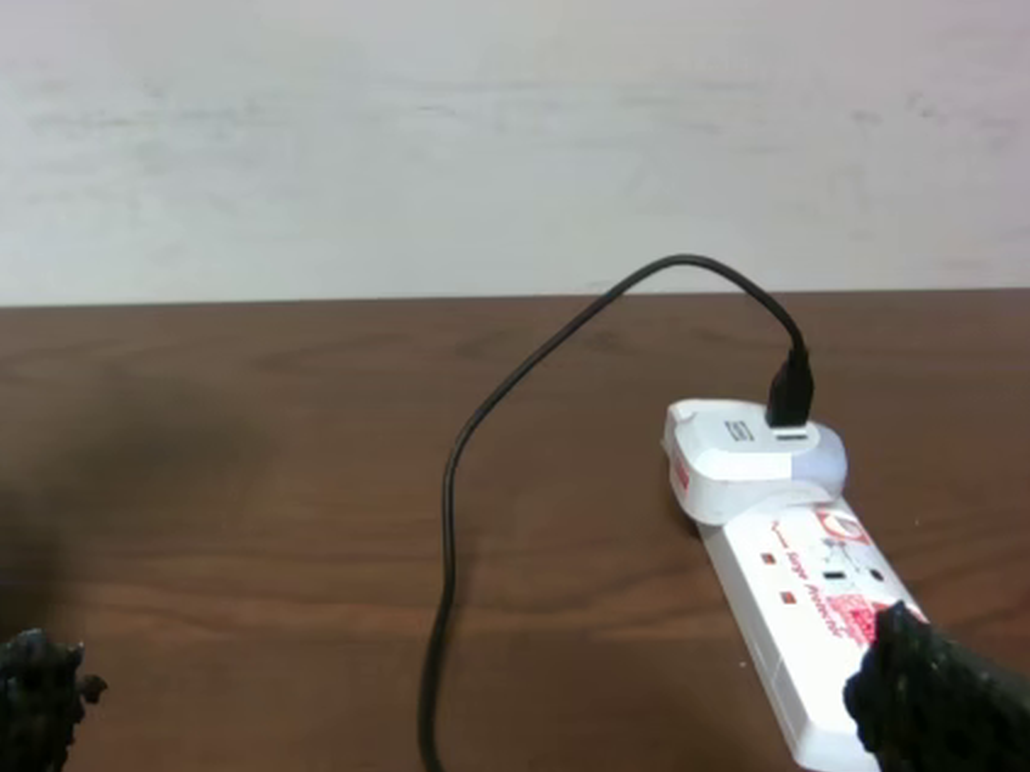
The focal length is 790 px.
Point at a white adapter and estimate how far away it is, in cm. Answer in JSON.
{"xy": [809, 580], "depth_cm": 29.9}
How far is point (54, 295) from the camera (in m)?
0.62
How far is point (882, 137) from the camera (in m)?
0.54
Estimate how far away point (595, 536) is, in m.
0.37
